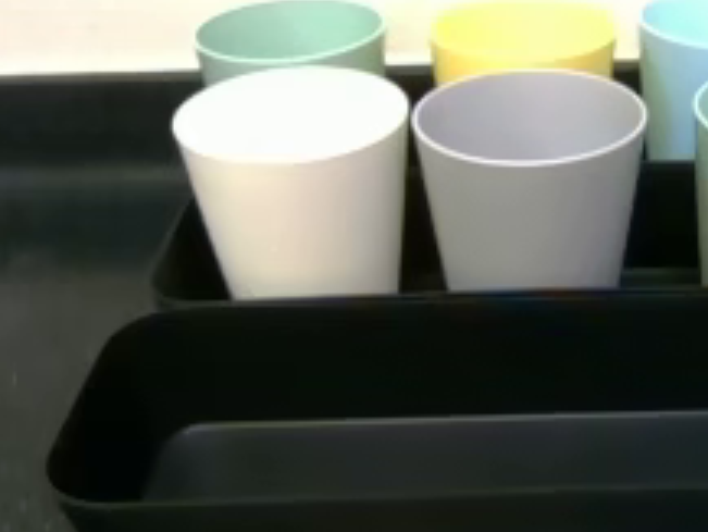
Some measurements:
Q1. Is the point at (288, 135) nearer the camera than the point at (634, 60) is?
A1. Yes.

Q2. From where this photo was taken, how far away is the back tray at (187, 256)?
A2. 39.0 cm.

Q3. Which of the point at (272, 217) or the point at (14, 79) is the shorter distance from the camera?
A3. The point at (272, 217).

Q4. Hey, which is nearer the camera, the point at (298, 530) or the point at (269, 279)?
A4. The point at (298, 530).

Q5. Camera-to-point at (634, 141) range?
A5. 32.0 cm.

